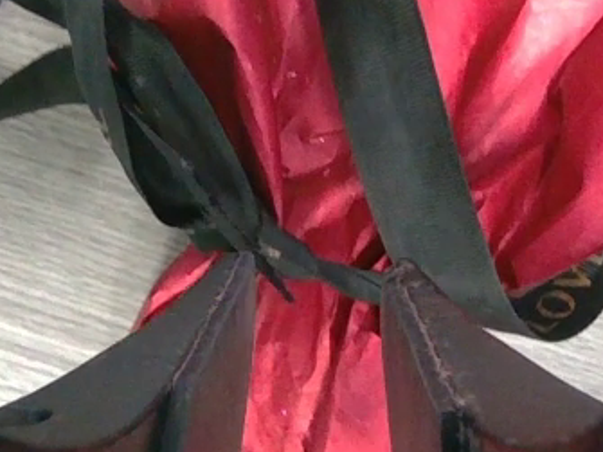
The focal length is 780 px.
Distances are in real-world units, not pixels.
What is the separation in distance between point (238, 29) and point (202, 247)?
2.12 inches

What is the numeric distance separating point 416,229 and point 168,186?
0.055 metres

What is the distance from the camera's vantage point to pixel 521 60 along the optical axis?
192 mm

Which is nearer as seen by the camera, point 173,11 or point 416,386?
point 416,386

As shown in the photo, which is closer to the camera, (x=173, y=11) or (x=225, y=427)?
(x=225, y=427)

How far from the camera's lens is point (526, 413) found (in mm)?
75

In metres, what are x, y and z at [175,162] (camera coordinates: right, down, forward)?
(-0.026, -0.013, 0.164)

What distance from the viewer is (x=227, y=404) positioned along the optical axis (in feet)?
0.343

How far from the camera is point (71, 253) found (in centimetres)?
24.4

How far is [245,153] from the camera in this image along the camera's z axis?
0.174m

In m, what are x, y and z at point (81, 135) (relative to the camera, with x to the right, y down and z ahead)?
(-0.066, -0.027, 0.236)

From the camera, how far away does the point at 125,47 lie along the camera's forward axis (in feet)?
0.530

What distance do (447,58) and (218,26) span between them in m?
0.055

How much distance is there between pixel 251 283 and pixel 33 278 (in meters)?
0.135

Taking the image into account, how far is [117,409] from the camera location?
7.8cm

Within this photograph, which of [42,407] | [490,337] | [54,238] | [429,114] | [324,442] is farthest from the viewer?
[54,238]

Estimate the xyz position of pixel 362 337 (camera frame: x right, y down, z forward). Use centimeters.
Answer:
(1.6, 2.8, 20.1)

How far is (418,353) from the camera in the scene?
9.6 cm

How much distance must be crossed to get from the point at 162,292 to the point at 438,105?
88mm

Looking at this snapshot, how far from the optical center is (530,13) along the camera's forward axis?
188 mm

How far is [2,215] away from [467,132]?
0.142 meters

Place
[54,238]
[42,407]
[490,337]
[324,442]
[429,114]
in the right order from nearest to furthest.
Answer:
[42,407] → [490,337] → [429,114] → [324,442] → [54,238]

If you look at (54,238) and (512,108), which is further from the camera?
(54,238)
